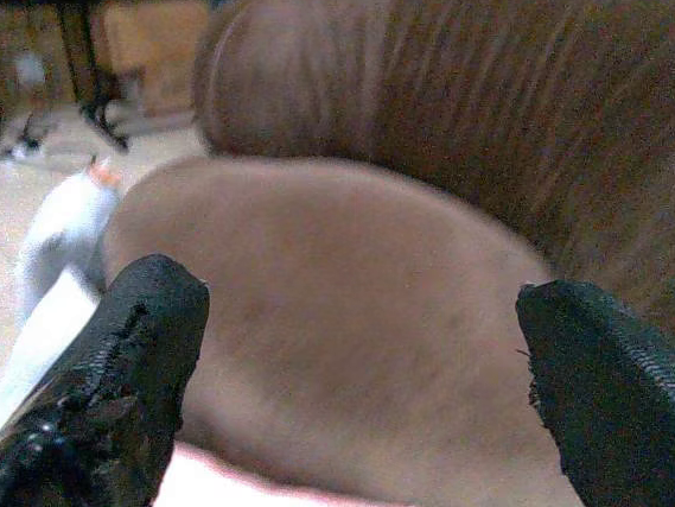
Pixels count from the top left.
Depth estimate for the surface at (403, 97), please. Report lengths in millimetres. 785mm.
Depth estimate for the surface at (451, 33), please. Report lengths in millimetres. 737mm.
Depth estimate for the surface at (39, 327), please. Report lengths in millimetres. 528mm.
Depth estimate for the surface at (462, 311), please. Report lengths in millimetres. 519mm.
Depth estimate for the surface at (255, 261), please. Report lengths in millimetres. 540mm.
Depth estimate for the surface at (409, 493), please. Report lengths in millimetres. 387mm.
